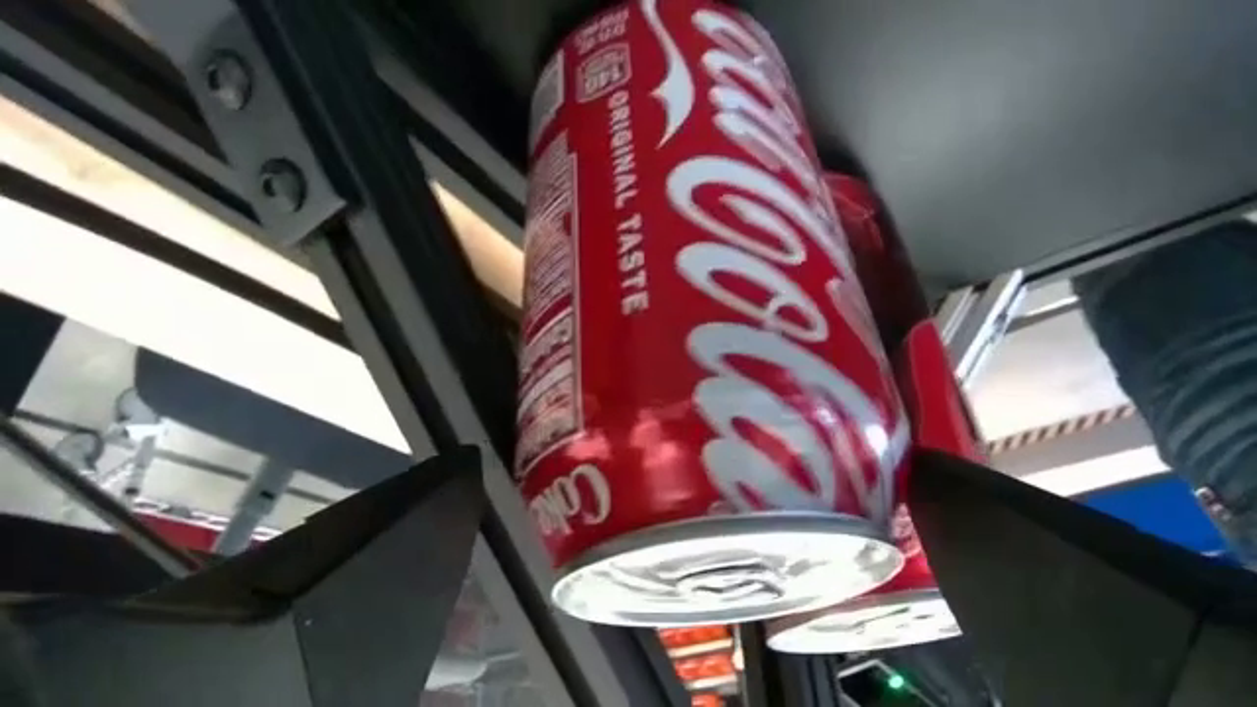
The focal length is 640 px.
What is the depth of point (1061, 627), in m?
0.071
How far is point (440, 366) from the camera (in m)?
0.115
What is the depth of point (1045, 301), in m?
0.285
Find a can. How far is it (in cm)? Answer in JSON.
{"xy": [713, 421], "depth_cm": 8.9}
